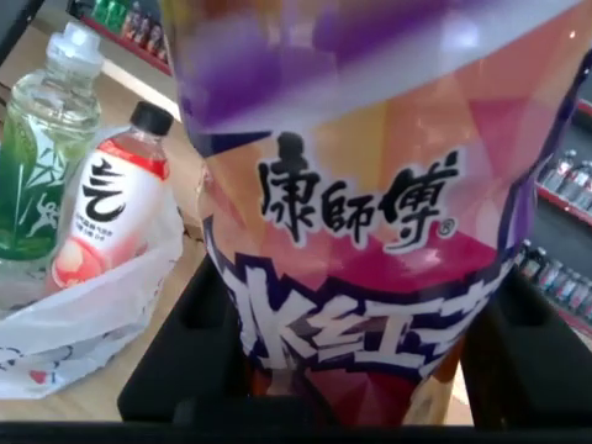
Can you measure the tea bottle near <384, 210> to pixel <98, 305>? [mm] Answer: Roughly 328 mm.
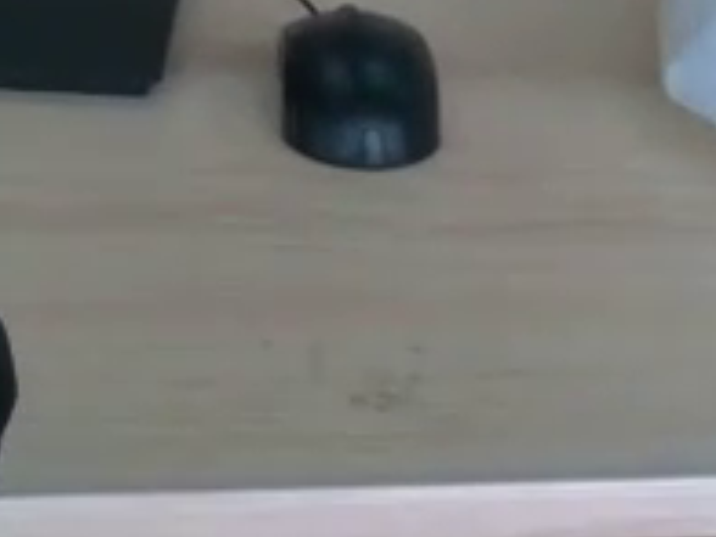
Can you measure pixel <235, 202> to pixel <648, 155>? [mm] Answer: Roughly 141 mm.
